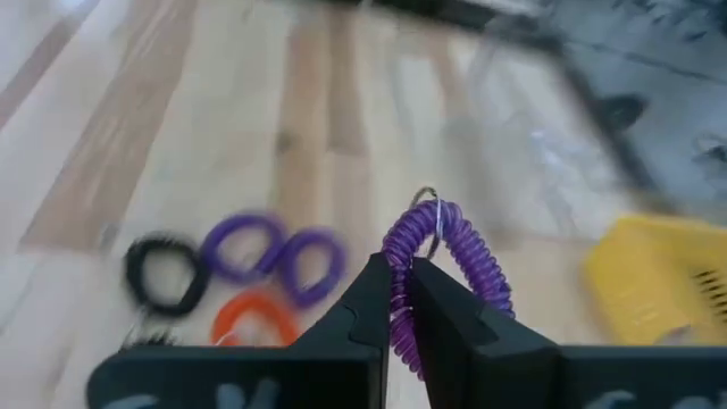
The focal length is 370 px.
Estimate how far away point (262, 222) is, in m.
0.256
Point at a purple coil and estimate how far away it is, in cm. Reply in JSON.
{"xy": [415, 225], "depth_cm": 11.1}
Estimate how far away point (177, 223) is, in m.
0.237
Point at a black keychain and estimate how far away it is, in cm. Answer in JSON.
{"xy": [155, 244], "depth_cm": 21.9}
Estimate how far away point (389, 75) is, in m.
0.407
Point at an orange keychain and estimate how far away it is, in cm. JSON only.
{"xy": [253, 301], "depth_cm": 22.1}
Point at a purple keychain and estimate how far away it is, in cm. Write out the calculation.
Location: (284, 250)
Opposite edges: (211, 229), (338, 279)
Apparent size = sqrt((338 - 211)^2 + (279 - 229)^2) = 136 px
Real size ≈ 8.9 cm
Distance = focal length * real size / apparent size = 370 * 8.9 / 136 = 24.2 cm
